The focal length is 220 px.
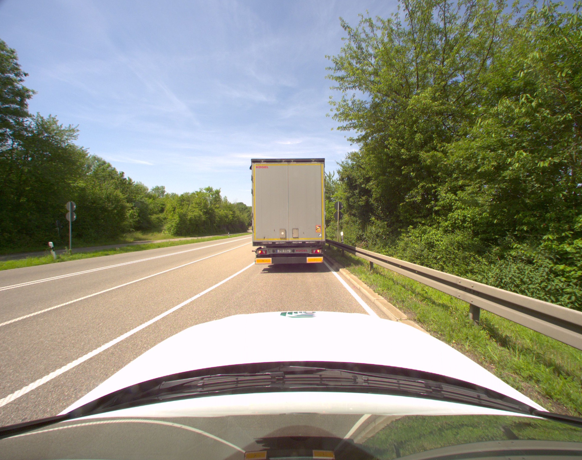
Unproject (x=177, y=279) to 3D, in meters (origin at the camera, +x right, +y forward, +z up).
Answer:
(-3.63, 6.73, -1.56)

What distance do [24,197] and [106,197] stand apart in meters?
7.50

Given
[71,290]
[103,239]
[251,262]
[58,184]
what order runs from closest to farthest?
[71,290] < [251,262] < [58,184] < [103,239]

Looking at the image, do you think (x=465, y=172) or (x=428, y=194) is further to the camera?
(x=428, y=194)

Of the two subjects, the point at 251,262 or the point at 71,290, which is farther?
the point at 251,262

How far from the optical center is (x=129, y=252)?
16022 mm

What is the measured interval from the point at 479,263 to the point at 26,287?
1240 centimetres

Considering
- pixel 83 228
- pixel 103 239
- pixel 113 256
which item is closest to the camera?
pixel 113 256

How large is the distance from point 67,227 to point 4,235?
146 inches

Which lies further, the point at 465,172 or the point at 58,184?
the point at 58,184

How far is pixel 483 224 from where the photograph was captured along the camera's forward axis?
19.6 ft

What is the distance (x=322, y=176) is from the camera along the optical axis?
25.6ft

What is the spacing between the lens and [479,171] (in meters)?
4.68

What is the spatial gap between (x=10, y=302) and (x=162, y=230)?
46.9 m

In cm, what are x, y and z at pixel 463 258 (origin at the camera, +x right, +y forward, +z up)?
(480, 620, -83)

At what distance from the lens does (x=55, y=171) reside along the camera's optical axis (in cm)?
1757

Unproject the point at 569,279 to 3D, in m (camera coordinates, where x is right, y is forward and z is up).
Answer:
(5.10, 4.05, -0.93)

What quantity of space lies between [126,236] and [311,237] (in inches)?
1362

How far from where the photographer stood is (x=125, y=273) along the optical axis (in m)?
7.82

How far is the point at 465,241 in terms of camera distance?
20.5 feet

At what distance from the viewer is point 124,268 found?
8.92 meters

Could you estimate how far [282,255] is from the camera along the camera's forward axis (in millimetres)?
8731

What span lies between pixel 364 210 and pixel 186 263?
11440 mm
